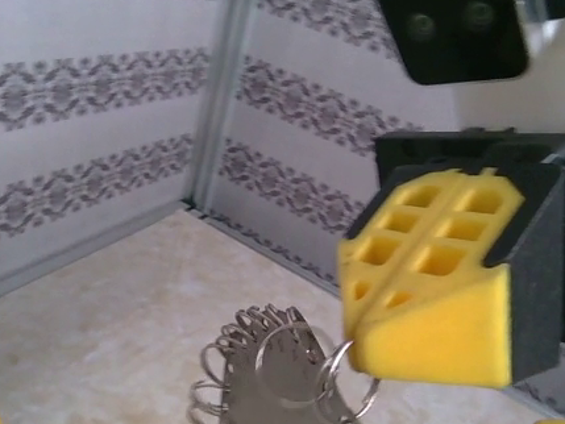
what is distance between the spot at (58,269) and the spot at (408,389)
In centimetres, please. 44.9 cm
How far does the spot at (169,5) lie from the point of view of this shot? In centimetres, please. 66.6 cm
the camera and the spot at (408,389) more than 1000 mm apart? nope
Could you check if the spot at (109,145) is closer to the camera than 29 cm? nope
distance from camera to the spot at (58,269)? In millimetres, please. 621 mm
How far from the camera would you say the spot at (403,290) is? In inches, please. 5.0 in
